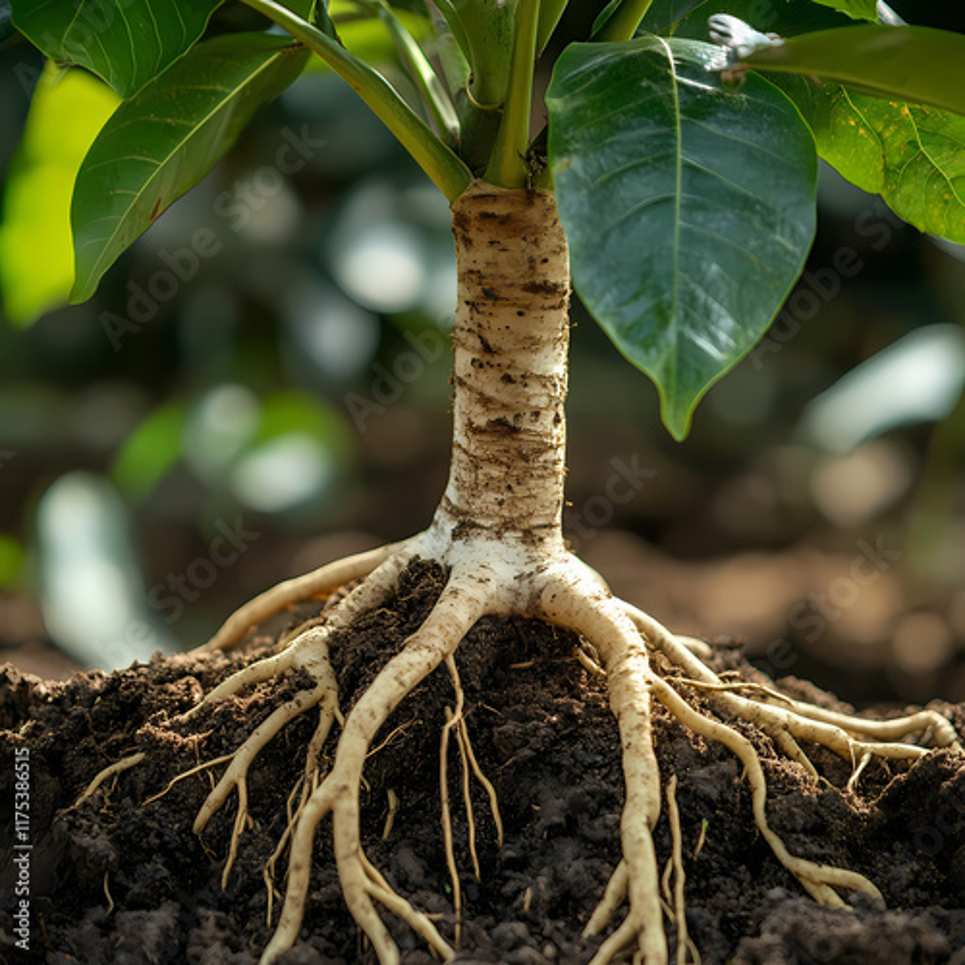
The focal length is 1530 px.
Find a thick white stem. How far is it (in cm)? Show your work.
Pixel: (510, 365)
Edges: (506, 539), (510, 192)
Span in the image = sqrt((510 - 506)**2 + (539 - 192)**2) = 347 px
Physical span ~ 12.5 cm
Distance = focal length * physical span / span in the image = 1530 * 12.5 / 347 = 55.1 cm
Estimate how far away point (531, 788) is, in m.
0.52
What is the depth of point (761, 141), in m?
0.44
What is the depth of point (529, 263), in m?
0.53
